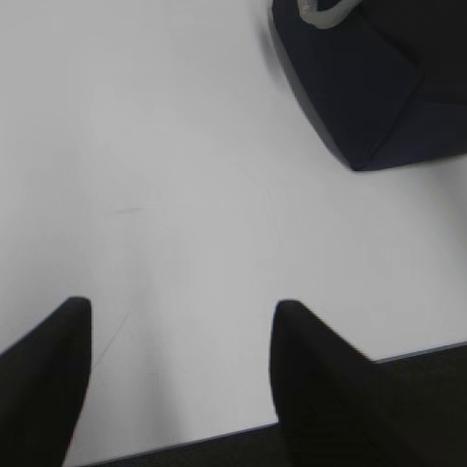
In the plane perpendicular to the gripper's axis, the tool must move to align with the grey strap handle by 128 mm right and 83 mm up.
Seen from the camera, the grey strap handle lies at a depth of 419 mm.
